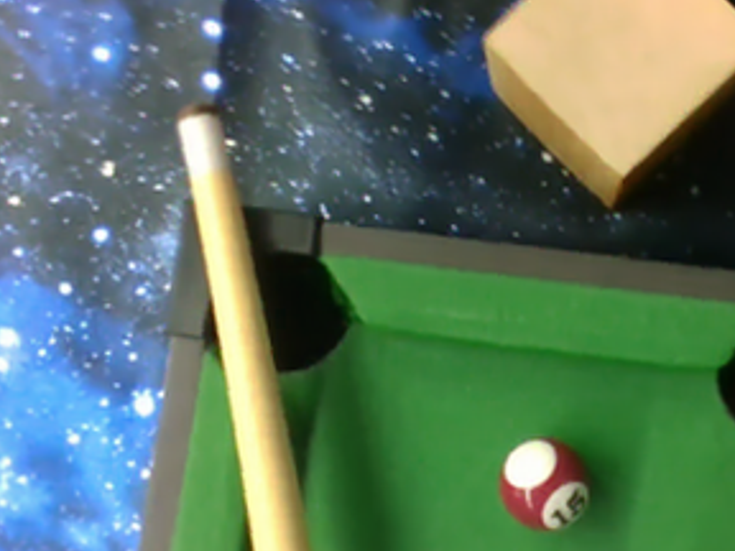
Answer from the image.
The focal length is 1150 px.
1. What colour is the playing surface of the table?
Bright green
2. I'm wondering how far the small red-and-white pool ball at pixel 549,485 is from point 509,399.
0.03 m
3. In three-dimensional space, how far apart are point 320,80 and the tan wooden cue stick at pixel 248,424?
0.14 m
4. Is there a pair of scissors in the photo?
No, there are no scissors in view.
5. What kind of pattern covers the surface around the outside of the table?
It has a starry outer-space pattern.
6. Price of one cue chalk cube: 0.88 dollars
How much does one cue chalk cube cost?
One cue chalk cube costs 0.88 dollars.
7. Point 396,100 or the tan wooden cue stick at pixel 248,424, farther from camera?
Point 396,100
